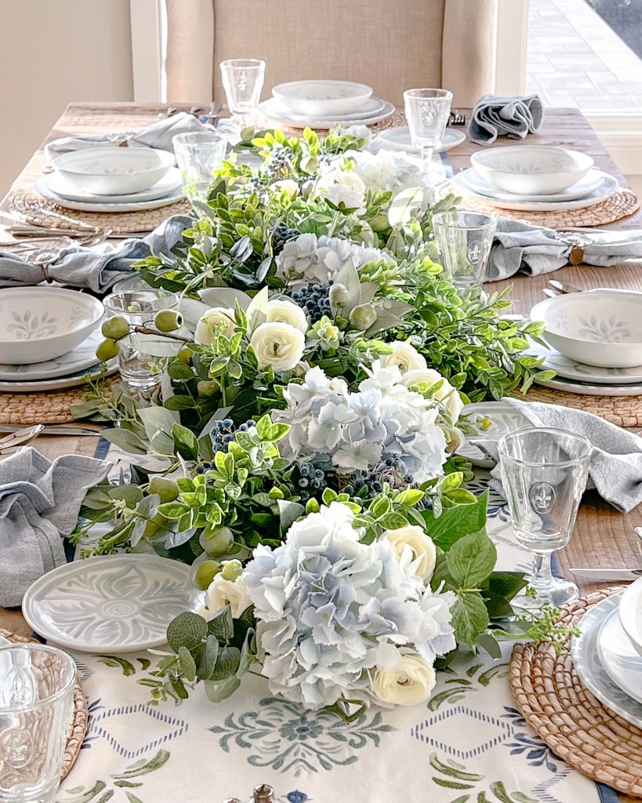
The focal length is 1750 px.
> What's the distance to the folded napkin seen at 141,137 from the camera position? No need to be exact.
Roughly 3.3m
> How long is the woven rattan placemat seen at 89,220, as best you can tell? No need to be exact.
Roughly 0.3m
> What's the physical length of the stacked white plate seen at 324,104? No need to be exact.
Roughly 0.3m
